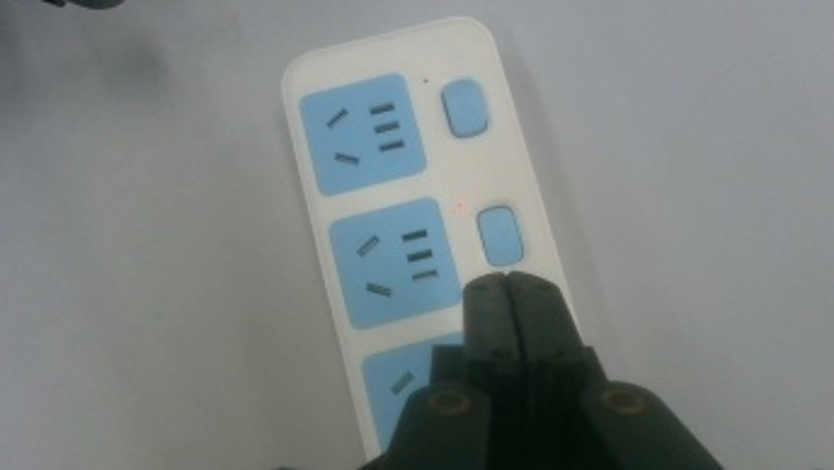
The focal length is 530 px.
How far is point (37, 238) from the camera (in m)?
0.187
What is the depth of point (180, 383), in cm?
18.1
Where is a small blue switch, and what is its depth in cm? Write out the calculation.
Position in the image: (461, 93)
Edge pixels: (458, 80), (472, 134)
Size in pixels = √((472 - 458)² + (134 - 80)²) = 56 px
Real size ≈ 1.8 cm
Distance from the camera = focal length · real size / size in pixels = 530 · 1.8 / 56 = 17.0 cm
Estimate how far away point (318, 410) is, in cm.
18.1
